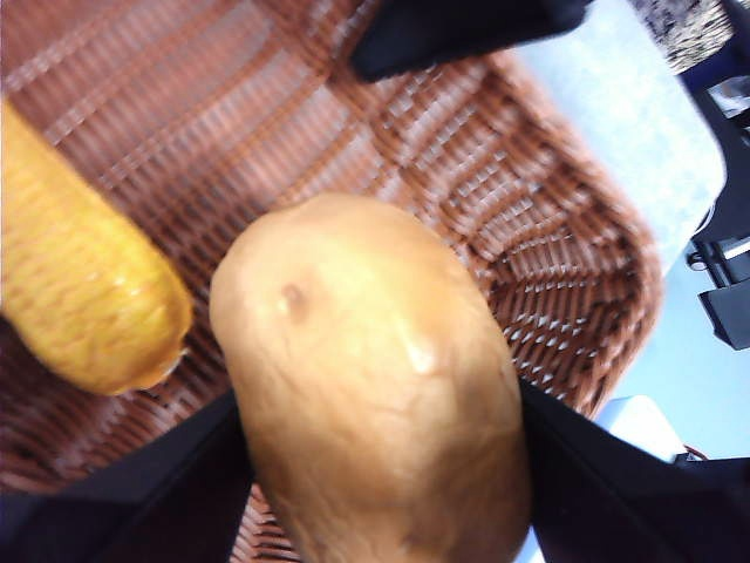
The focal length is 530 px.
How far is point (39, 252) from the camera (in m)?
0.156
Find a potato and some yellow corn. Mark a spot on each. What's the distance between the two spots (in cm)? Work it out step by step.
Potato: at (360, 337), depth: about 10.1 cm
Yellow corn: at (95, 302), depth: about 16.0 cm
Offset across the image: about 8.2 cm
Depth offset = 16.0 - 10.1 = 5.9 cm
Distance = sqrt(offset across the image^2 + depth offset^2) = sqrt(8.2^2 + 5.9^2) = 10.1 cm
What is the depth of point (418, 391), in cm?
10.0
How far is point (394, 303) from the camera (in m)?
0.102
